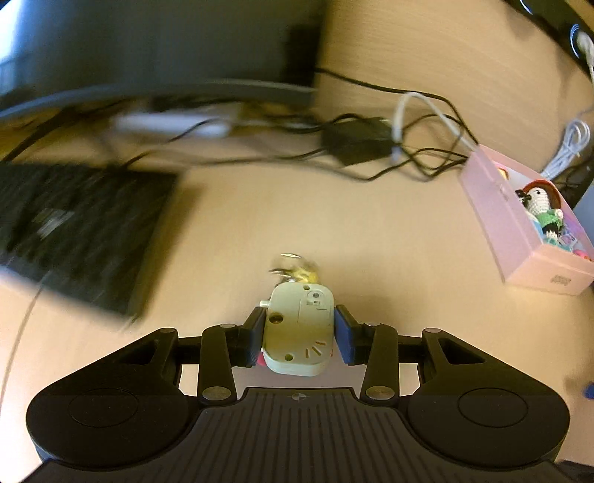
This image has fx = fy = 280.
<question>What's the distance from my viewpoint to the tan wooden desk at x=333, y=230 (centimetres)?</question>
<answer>Roughly 24.9 cm.</answer>
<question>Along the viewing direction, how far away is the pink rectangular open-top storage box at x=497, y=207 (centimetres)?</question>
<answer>Around 26.8 cm.</answer>
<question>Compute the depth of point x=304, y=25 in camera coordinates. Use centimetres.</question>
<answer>Somewhere near 17.3 cm.</answer>
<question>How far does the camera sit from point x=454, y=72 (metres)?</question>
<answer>Estimated at 0.290 m.</answer>
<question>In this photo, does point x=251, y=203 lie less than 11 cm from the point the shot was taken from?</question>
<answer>nope</answer>
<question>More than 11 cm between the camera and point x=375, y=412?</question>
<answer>nope</answer>
